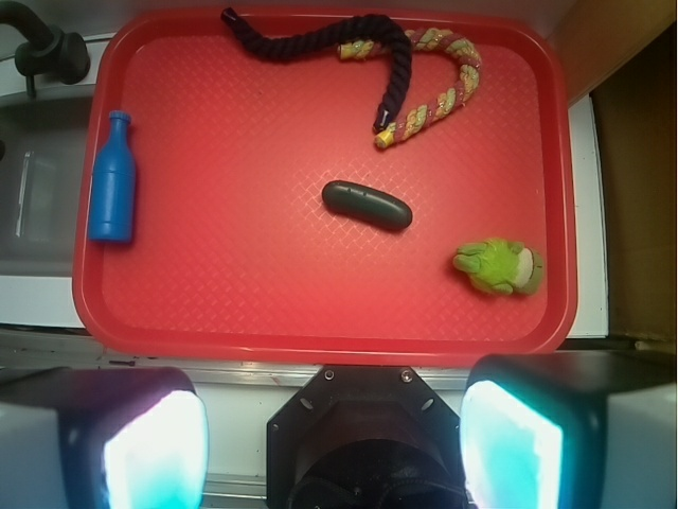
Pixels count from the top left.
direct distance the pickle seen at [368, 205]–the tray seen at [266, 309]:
121 millimetres
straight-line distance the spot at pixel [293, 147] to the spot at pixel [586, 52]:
262 millimetres
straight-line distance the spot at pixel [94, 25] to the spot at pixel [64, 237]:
212 millimetres
